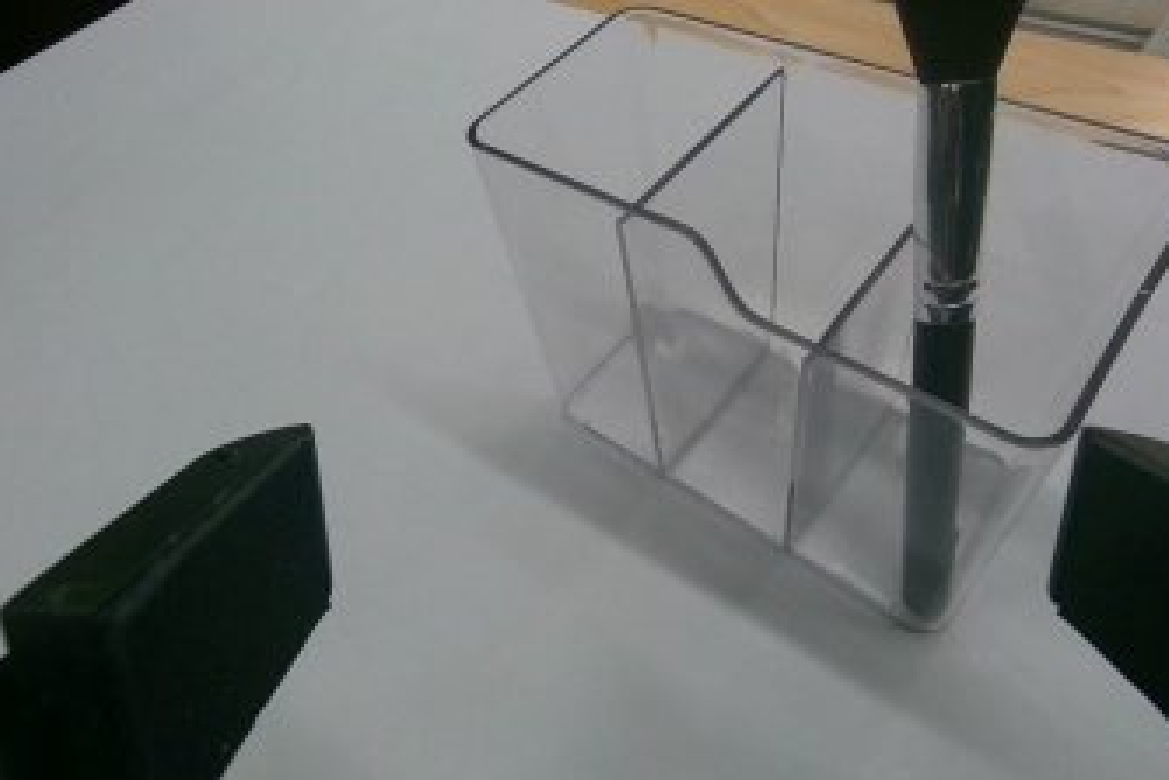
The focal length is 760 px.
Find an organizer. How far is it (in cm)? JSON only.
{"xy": [694, 155], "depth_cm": 15.5}
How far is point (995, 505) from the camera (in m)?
0.130
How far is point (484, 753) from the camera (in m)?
0.185
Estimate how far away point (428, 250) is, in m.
0.295
